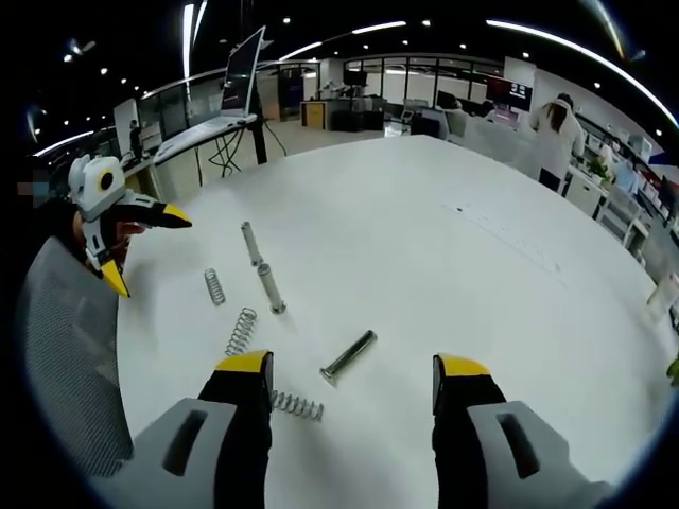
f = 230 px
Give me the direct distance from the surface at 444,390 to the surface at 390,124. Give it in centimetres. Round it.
Approximately 560 cm.

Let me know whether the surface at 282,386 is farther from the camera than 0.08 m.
yes

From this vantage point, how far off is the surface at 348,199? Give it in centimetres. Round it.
Depth: 39 cm.

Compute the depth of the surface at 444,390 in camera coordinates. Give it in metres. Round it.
Maybe 0.07 m.

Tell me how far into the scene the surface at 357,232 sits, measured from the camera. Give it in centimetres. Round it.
Roughly 32 cm from the viewpoint.

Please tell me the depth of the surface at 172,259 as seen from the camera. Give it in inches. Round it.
11 in.

